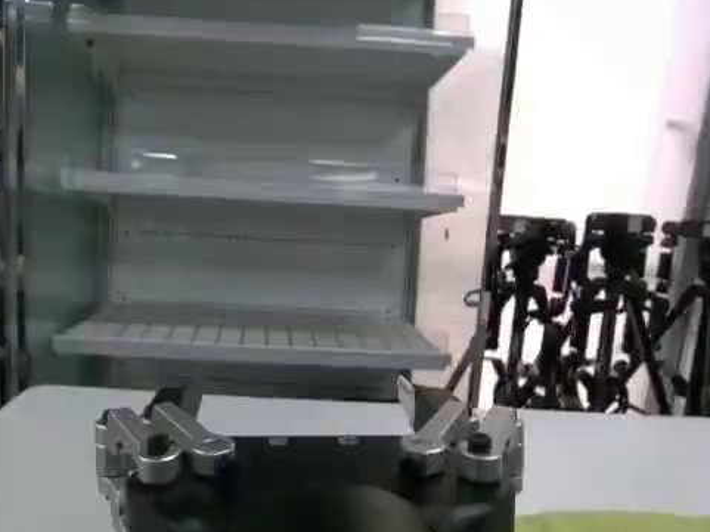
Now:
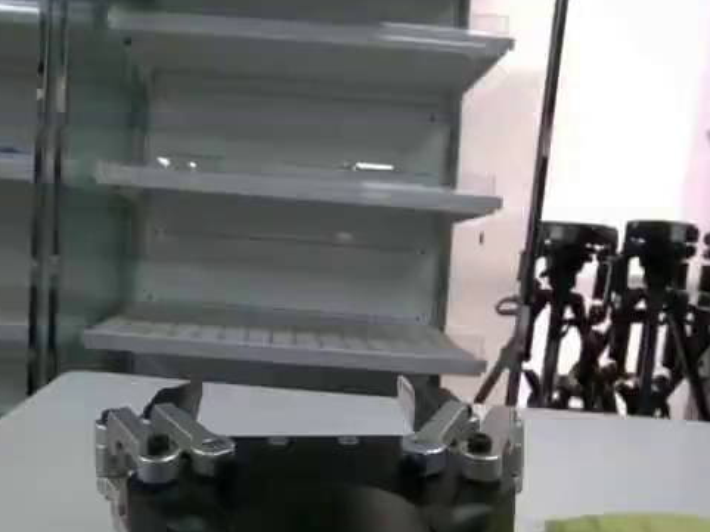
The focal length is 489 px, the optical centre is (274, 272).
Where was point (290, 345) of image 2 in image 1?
[263, 344]
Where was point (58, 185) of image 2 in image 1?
[22, 192]
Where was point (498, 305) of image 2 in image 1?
[465, 297]
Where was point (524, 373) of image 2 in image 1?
[491, 362]
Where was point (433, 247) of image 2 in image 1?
[402, 243]
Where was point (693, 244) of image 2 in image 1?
[650, 234]
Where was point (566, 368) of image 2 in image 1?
[530, 357]
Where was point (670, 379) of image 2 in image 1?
[629, 363]
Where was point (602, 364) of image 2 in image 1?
[564, 353]
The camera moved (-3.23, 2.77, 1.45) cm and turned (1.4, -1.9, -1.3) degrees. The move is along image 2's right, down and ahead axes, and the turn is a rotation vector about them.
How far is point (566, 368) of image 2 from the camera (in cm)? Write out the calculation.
Match in image 1: (530, 357)
Lens distortion: small
With the camera's turn undone = (530, 357) rotated by (-1.4, 1.9, 1.3) degrees = (550, 377)
Disparity in x = 550 - 566 = -16 px
Pixels from centre = 550 - 274 = 276 px
Depth = (focal length × move right - pixels from centre × move ahead) / disparity = (489 × (-3.23) - 276 × 1.45) / (-16) = (-1579.47 - 400.2) / (-16) = -1979.67 / (-16) = 123.7 cm
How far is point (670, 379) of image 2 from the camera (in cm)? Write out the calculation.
Match in image 1: (629, 363)
Lens distortion: small
With the camera's turn undone = (629, 363) rotated by (-1.4, 1.9, 1.3) degrees = (654, 386)
Disparity in x = 654 - 670 = -16 px
Pixels from centre = 654 - 274 = 380 px
Depth = (focal length × move right - pixels from centre × move ahead) / disparity = (489 × (-3.23) - 380 × 1.45) / (-16) = (-1579.47 - 551) / (-16) = -2130.47 / (-16) = 133.2 cm
